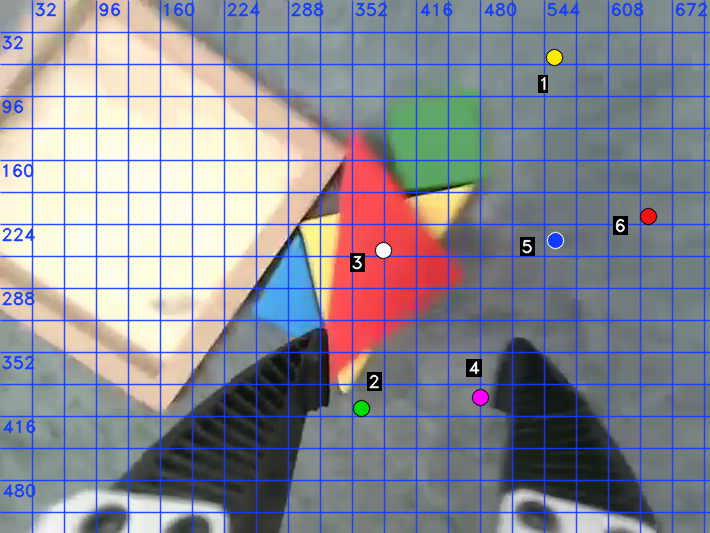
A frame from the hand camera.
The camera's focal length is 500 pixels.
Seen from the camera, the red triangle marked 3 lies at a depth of 203 millimetres.
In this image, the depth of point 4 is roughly 221 millimetres.
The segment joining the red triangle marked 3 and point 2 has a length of 69 millimetres.
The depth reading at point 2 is 216 millimetres.
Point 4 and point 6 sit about 112 millimetres from each other.
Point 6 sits 227 millimetres from the camera.
